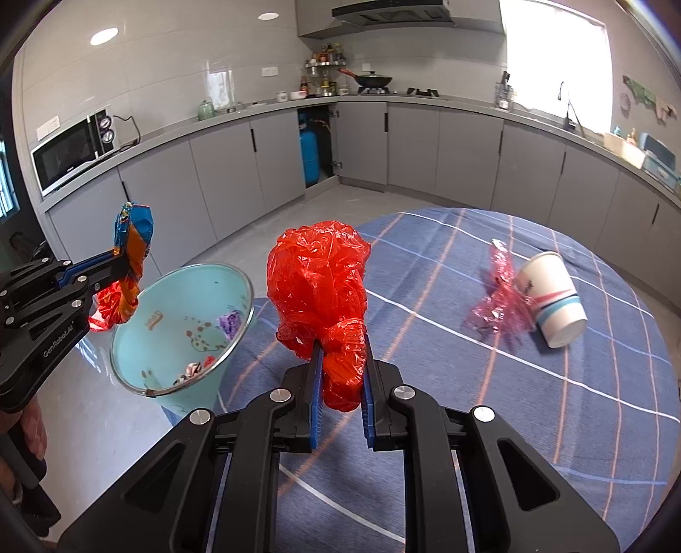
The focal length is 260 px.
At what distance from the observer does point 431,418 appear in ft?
0.21

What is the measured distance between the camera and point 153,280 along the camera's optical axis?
45.22 inches

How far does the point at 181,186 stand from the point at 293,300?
1.34 metres

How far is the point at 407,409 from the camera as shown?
0.228 feet

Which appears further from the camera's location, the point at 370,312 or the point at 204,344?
the point at 204,344

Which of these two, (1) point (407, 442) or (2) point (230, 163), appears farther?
(2) point (230, 163)

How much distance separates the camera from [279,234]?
161.0 cm

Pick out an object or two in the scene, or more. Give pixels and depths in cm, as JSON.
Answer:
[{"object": "tipped white paper cup", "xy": [553, 294], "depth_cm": 19.5}, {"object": "bin", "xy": [141, 323], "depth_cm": 31.8}, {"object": "blue gas cylinder", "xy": [310, 155], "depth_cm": 188.3}, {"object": "pink crumpled wrapper", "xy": [499, 294], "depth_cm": 23.5}, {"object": "crumpled red plastic bag", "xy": [317, 276], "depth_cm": 11.0}, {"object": "blue checked cloth", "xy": [510, 403], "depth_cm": 16.9}]

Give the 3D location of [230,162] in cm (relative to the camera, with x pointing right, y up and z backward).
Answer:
(-59.2, 65.3, -128.2)

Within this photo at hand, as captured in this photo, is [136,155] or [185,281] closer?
[185,281]

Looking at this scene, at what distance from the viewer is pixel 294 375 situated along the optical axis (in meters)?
0.09

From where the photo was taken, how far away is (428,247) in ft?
1.10

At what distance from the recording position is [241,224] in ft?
5.03

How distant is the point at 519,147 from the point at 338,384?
5.798ft

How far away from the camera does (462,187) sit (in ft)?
5.19

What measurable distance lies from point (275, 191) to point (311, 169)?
0.47m

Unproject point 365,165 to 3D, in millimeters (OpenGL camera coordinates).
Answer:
(229, 906, -1946)

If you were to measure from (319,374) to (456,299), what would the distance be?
22.3cm
